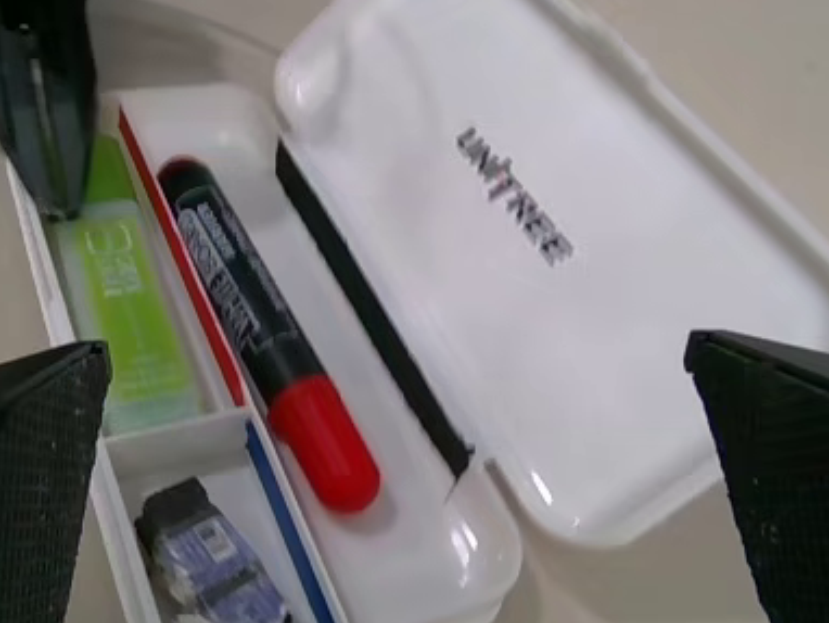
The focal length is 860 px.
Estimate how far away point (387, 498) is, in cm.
21.0
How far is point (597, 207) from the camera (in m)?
0.209
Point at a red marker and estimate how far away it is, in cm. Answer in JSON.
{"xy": [309, 415], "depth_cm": 20.4}
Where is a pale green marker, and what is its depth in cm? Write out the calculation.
Pixel: (116, 296)
Edge pixels: (68, 299), (156, 273)
Apparent size = √((156 - 68)² + (299 - 273)²) = 92 px
Actual size ≈ 2.5 cm
Depth = focal length · actual size / apparent size = 860 · 2.5 / 92 = 23.4 cm
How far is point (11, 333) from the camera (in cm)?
22.5
